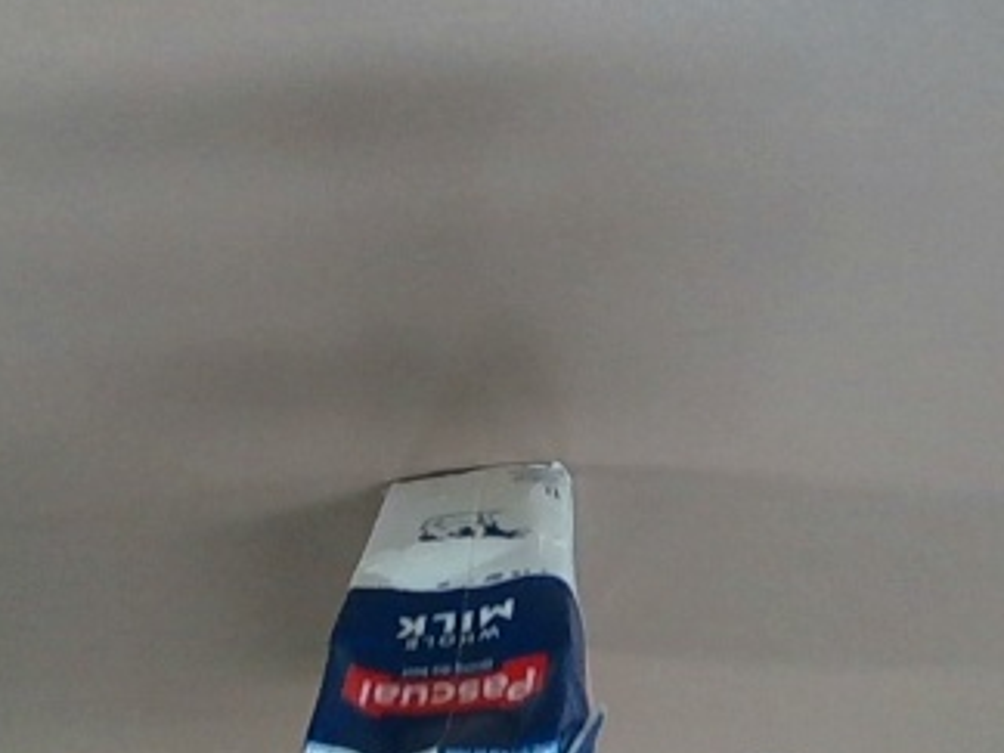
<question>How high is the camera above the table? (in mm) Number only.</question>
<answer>444</answer>
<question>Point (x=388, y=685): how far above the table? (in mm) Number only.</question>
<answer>163</answer>
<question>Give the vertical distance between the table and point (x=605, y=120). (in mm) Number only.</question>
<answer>0</answer>
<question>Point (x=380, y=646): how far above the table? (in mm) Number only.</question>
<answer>144</answer>
